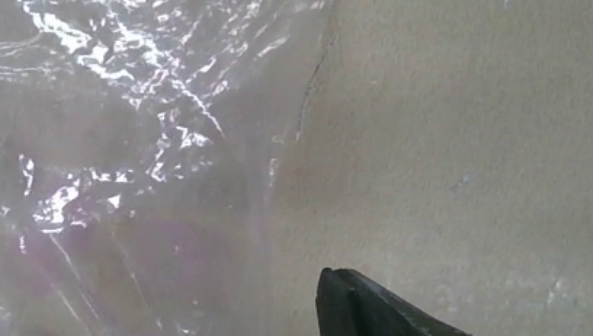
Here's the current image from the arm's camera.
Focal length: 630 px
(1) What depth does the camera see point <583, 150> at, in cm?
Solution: 21.6 cm
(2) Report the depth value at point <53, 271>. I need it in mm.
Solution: 223 mm
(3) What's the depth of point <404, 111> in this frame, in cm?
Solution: 21.3 cm
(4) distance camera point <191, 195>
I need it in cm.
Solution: 21.8 cm
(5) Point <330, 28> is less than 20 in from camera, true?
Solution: Yes
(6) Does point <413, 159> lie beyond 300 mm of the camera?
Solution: No
